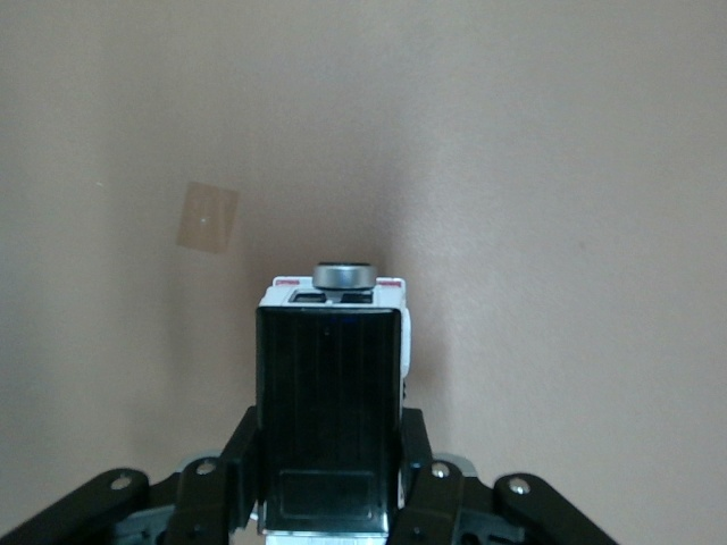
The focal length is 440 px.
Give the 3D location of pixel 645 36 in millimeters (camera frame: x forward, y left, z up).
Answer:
(194, -124, 106)

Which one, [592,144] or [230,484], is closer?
[230,484]

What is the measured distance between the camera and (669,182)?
0.646 feet

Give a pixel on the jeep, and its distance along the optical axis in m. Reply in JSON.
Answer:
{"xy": [329, 362], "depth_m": 0.126}

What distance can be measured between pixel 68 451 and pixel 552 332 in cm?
22.9

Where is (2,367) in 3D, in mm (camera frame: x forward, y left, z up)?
(198, 166, -42)

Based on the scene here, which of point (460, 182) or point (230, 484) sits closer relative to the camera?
point (230, 484)

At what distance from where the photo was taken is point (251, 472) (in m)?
0.132

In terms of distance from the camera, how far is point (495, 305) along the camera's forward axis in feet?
0.653

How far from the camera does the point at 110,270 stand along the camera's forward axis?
0.197 metres

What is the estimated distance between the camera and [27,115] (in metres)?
0.193

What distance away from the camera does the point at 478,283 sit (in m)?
0.198

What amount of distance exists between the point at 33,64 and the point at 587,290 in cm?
26.7

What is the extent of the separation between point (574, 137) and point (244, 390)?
0.614ft

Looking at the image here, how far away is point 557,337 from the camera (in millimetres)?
200

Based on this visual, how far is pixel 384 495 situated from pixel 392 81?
0.164 metres

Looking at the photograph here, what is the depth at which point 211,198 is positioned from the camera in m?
0.195
